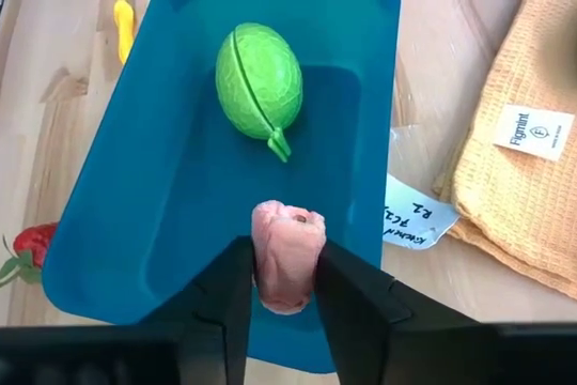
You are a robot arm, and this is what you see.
The fingertips lie closer to one of the teal tub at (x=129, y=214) and the red strawberry: the teal tub.
The fingertips lie closer to one of the bright green fruit and the orange-yellow cloth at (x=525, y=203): the bright green fruit.
